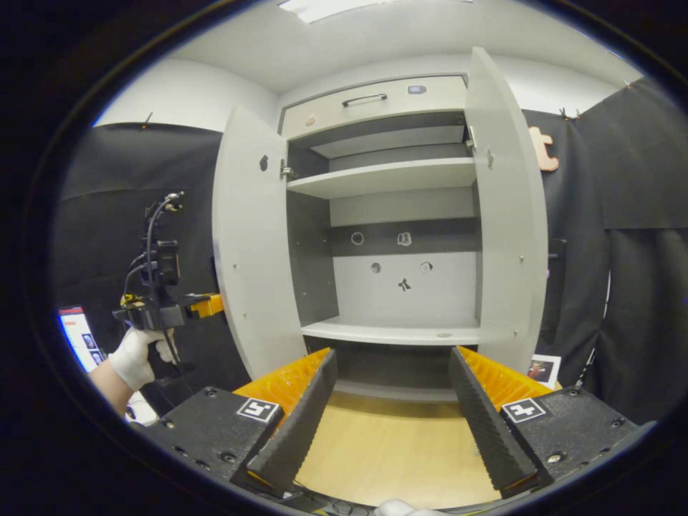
**Assess if the grey shoe cabinet at 389,100 is at a larger distance from the camera than the white shelf at 395,331. Reply YES or NO.**
NO

**Relative to the camera, is the spot at 563,215 nearer than the spot at 536,160? Reply YES or NO.**
NO

**Can you estimate how far the white shelf at 395,331 is from the photo card at 541,370? I need it in cm. Leave out the unit.**
53.6

**What's the camera depth reading for the spot at 275,140? I need it in cm. Leave out the unit.**
53.1

**Tell me if the spot at 325,153 is nearer to the camera than 200 centimetres. Reply YES or NO.**
YES

**From the camera's point of view, is the spot at 249,210 more than 93 centimetres away? Reply YES or NO.**
NO

**Please report the distance between the lens and the photo card at 541,370. I need it in cm. Leave out the unit.**
45.5

